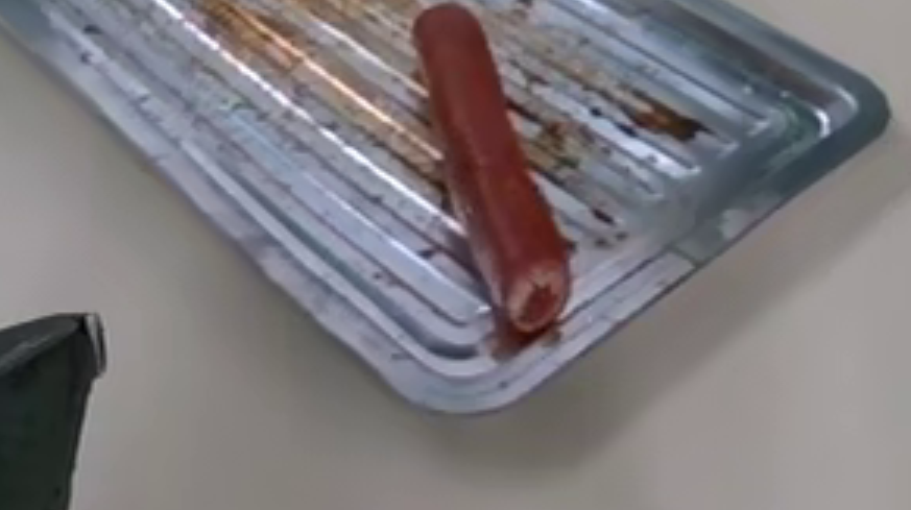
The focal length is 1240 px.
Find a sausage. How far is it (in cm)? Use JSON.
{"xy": [508, 220], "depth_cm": 22.7}
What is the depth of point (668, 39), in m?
0.31
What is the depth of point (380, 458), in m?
0.22
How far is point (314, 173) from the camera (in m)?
0.26
